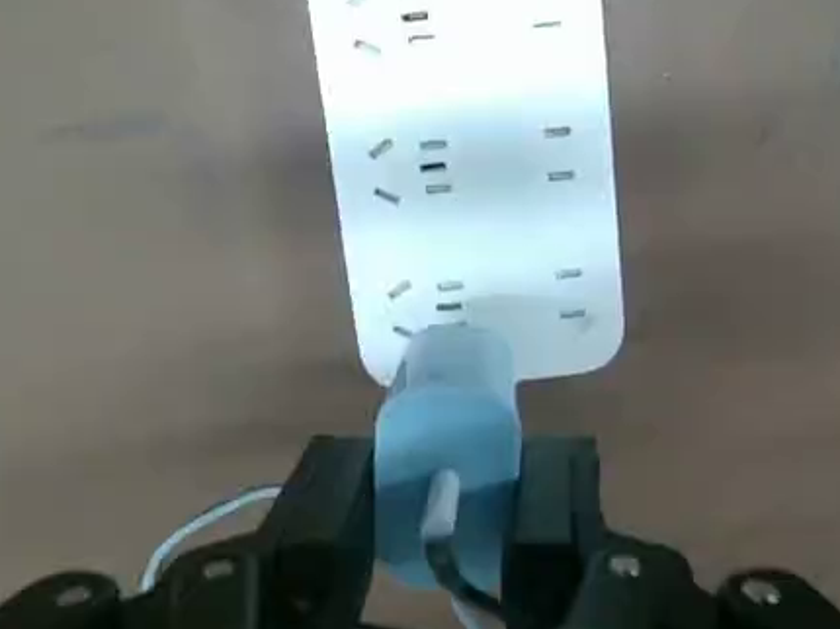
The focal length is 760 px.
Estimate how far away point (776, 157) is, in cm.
24.1
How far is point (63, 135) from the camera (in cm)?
23.1
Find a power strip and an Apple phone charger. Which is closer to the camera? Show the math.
Power strip: at (450, 55), depth ≈ 20.8 cm
Apple phone charger: at (444, 438), depth ≈ 13.2 cm
Depths: 13.2 < 20.8
Answer: Apple phone charger
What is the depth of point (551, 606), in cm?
11.4
